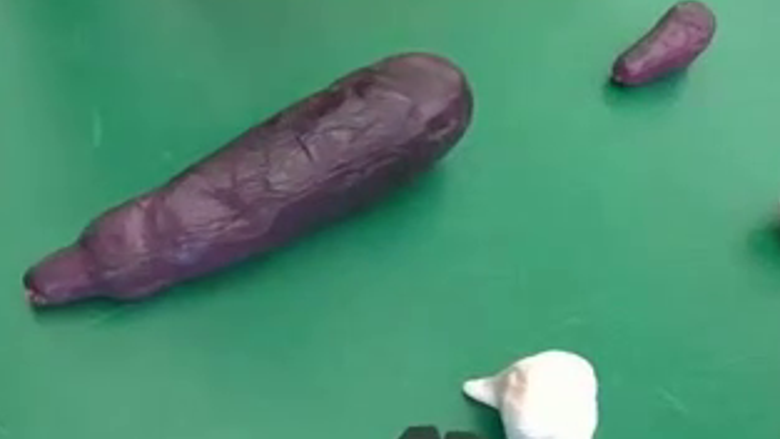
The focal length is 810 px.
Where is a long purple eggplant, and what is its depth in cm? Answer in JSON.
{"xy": [365, 133], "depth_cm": 26.2}
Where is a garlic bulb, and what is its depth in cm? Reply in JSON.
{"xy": [544, 390], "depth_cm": 23.3}
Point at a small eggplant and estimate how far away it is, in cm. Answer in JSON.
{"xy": [676, 41], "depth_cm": 34.2}
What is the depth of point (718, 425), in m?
0.27
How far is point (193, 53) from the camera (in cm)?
31.8
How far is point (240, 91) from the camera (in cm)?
31.1
